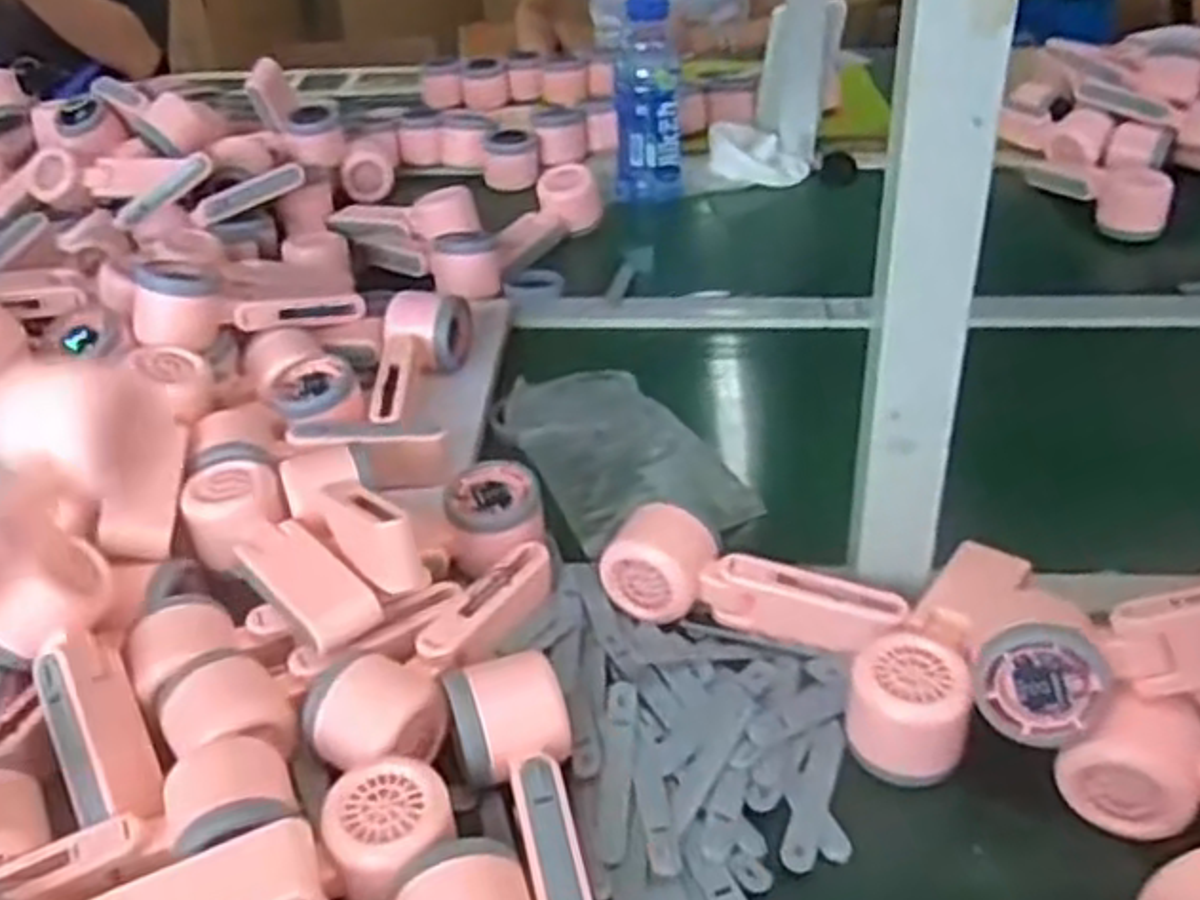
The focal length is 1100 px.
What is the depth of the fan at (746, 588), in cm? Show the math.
Edges: (608, 543), (866, 645)
Real span ≈ 15.6 cm
Span in the image = √((866 − 608)² + (645 − 543)²) = 277 px
Depth = focal length × real span / span in the image = 1100 × 15.6 / 277 = 61.9 cm
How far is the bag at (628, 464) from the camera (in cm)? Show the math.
Edges: (571, 374), (733, 541)
Real span ≈ 16.4 cm
Span in the image = √((733 − 571)² + (541 − 374)²) = 233 px
Depth = focal length × real span / span in the image = 1100 × 16.4 / 233 = 77.4 cm
